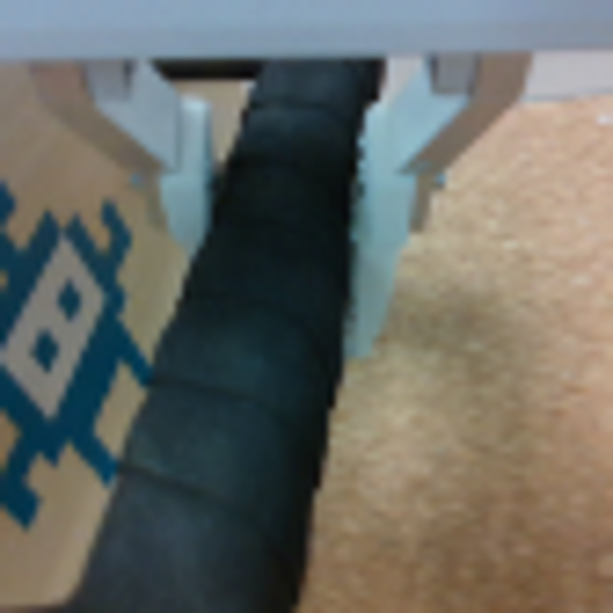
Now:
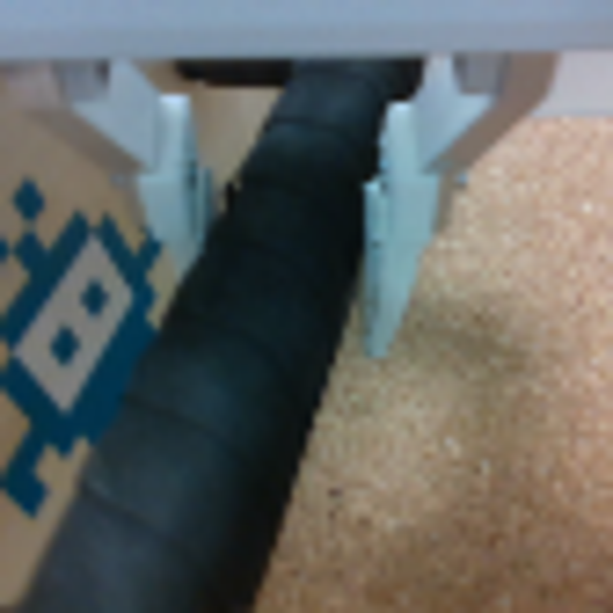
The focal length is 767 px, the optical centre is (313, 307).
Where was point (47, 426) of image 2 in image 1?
moved
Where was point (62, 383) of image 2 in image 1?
moved
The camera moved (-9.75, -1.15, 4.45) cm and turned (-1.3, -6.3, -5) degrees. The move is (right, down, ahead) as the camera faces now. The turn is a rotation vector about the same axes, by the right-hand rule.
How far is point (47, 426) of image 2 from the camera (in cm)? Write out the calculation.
Match in image 1: it moved, so can't triangulate
Depth ~ 18.8 cm
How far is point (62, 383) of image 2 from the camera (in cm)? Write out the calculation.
Match in image 1: it moved, so can't triangulate
Depth ~ 19.3 cm
